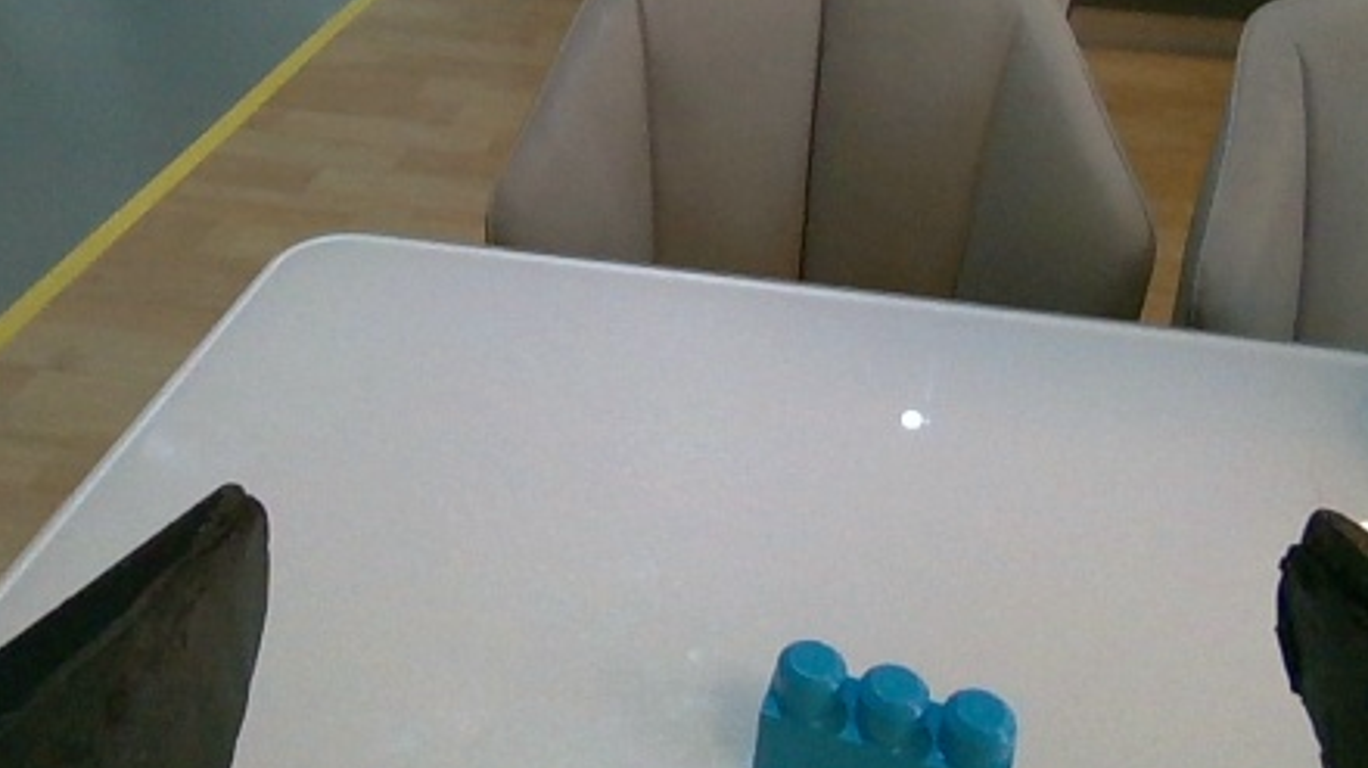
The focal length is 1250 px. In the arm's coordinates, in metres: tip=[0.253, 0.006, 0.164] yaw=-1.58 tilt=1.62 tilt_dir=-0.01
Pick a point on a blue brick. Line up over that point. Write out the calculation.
Blue brick: at (887, 744)
Spot straight below the gripper: below the picture
Error right in the picture ~ 0.085 m
Error up in the picture ~ 0.242 m
Picture right, in the arm's axes = (cos(yaw), sin(yaw)) = (cos(-1.58), sin(-1.58)) = (-0.009, -1.000)
Picture up, in the arm's axes = (-sin(yaw), cos(yaw)) = (1.000, -0.009)
Move = error right * picture right + error up * picture up = 0.085 * (-0.009, -1.000) + 0.242 * (1.000, -0.009) = (0.241, -0.087) m
Target = tip + move = (0.253, 0.006) + (0.241, -0.087) = (0.494, -0.081) m
Distance to move = sqrt(0.241**2 + (-0.087)**2) = 0.256 m
Lined up to begin with (within 0.02 m)? 0.256 >= 0.02, so no
